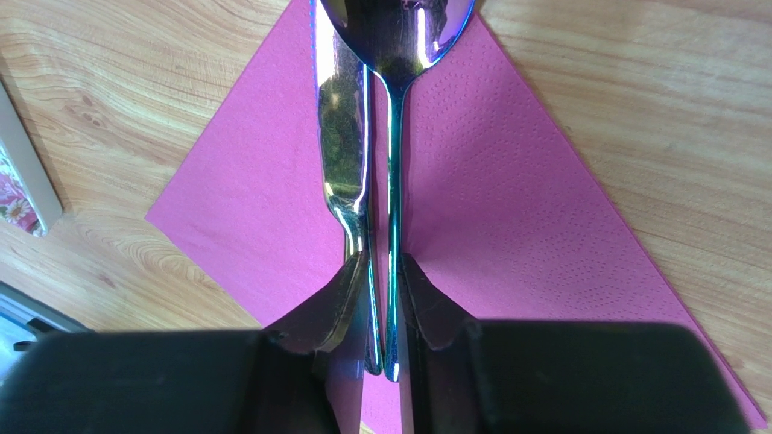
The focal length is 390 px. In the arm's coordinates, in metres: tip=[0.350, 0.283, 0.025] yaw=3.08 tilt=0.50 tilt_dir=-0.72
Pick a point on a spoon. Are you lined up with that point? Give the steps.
Spoon: pixel (400, 34)
Spot straight below the gripper: (386, 250)
Offset right in the image ≈ 0.007 m
Offset up in the image ≈ 0.080 m
Image right, in the arm's axes = (cos(yaw), sin(yaw)) = (cos(3.08), sin(3.08)) = (-0.998, 0.062)
Image up, in the arm's axes = (-sin(yaw), cos(yaw)) = (-0.062, -0.998)
Move = offset right × image right + offset up × image up = 0.007 × (-0.998, 0.062) + 0.080 × (-0.062, -0.998) = (-0.012, -0.079) m
Target = tip + move = (0.350, 0.283) + (-0.012, -0.079) = (0.338, 0.204) m
Distance to move = √((-0.012)² + (-0.079)²) = 0.080 m
Lined up (within 0.02 m)? 0.080 ≥ 0.02, so no
